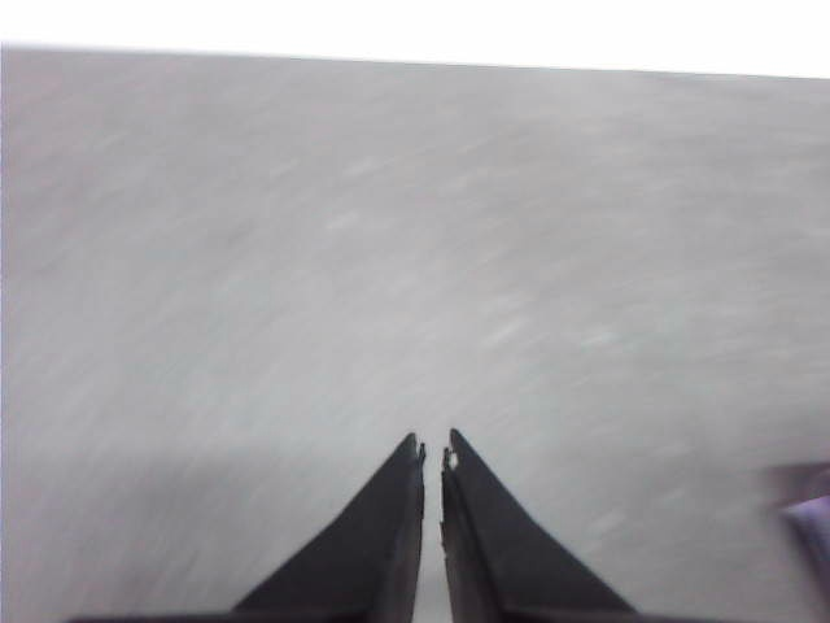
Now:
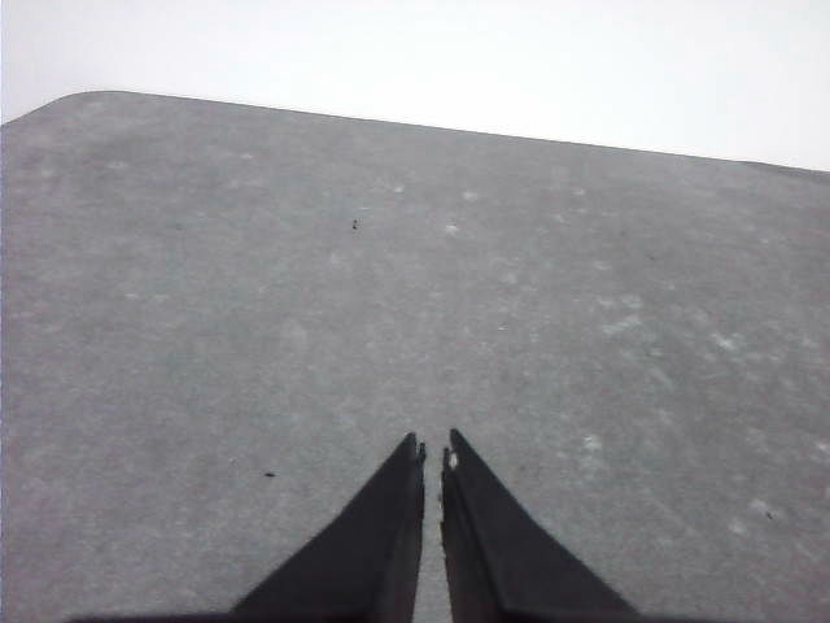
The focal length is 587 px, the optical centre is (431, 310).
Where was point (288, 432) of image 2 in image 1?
[195, 523]
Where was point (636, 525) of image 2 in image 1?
hidden
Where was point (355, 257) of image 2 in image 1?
[247, 280]
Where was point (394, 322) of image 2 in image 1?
[289, 366]
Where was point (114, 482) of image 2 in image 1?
[47, 604]
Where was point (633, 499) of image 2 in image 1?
hidden
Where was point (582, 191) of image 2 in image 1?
[480, 143]
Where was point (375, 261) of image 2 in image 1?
[267, 283]
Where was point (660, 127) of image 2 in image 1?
[565, 41]
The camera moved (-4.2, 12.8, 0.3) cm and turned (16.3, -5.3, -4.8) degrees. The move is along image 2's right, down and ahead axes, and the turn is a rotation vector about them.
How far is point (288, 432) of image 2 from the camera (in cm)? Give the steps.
In image 1: (195, 523)
Lens distortion: small
With the camera's turn undone = (195, 523) rotated by (-16.3, 5.3, 4.8) degrees = (199, 705)
Shift in y = 705 - 432 = 273 px
Pixels from centre = 705 - 310 = 395 px
Depth = (focal length * move down - pixels from centre * move ahead) / shift = (587 * 12.8 - 395 * 0.3) / 273 = (7513.6 - 118.5) / 273 = 7395.1 / 273 = 27.1 cm
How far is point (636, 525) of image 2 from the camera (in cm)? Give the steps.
In image 1: hidden, so can't triangulate
Estimated depth ~ 25.4 cm
